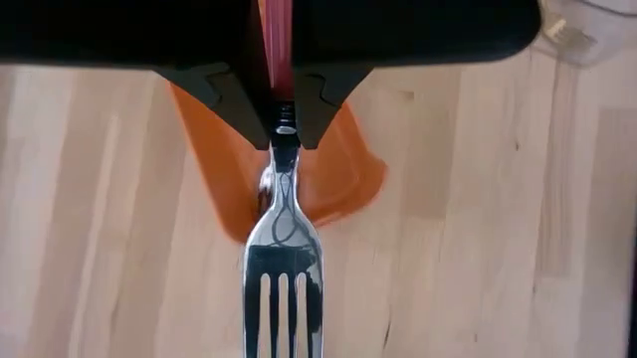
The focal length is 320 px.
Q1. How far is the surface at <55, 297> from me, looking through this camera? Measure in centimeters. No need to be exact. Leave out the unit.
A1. 35

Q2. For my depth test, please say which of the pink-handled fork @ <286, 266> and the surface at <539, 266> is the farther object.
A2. surface at <539, 266>

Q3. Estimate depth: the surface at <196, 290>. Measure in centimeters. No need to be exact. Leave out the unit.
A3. 34

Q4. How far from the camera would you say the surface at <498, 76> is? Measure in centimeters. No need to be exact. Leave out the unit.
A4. 34

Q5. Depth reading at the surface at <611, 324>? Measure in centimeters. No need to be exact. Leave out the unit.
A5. 32

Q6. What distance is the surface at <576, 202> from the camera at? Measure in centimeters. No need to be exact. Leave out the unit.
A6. 33

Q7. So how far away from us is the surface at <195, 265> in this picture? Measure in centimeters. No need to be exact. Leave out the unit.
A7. 34

